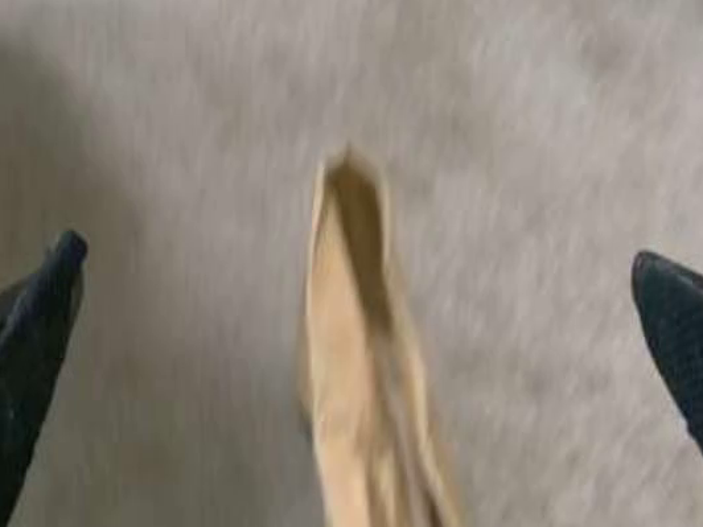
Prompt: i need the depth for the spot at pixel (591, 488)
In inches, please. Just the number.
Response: 11.0

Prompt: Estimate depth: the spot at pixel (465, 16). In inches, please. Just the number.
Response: 16.8

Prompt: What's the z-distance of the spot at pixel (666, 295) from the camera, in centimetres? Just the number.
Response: 11.5

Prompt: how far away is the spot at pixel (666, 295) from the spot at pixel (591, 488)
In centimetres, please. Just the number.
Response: 18.4

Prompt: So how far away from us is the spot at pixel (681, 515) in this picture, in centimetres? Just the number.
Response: 27.5

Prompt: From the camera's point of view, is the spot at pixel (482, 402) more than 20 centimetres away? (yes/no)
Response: yes

